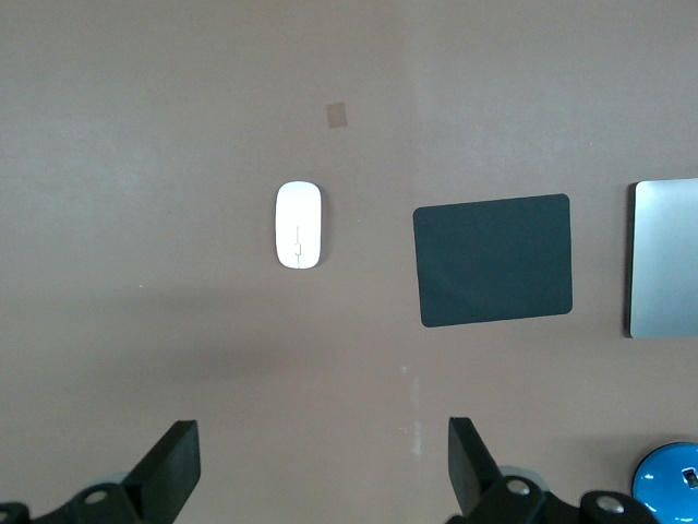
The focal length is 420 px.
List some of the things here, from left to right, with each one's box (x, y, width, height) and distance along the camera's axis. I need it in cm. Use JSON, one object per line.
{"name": "white computer mouse", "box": [276, 181, 46, 88], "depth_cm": 54.6}
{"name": "black mouse pad", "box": [413, 194, 160, 133], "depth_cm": 56.4}
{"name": "silver laptop", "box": [629, 179, 69, 159], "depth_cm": 56.9}
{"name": "blue round object", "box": [633, 443, 65, 81], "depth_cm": 60.1}

